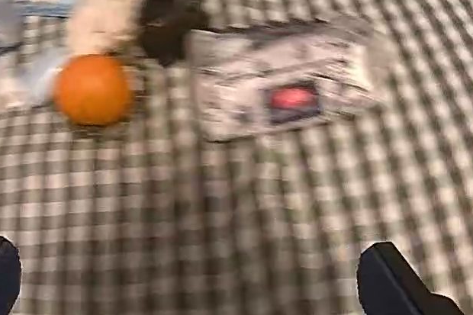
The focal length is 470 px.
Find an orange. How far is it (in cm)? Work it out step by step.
Location: (93, 88)
Edge pixels: (53, 91), (137, 91)
Apparent size = 137 - 53 = 84 px
Actual size ≈ 5.8 cm
Distance = focal length * actual size / apparent size = 470 * 5.8 / 84 = 32.5 cm
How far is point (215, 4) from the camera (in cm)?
37.2
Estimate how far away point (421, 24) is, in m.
0.32
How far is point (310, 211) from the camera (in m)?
0.26
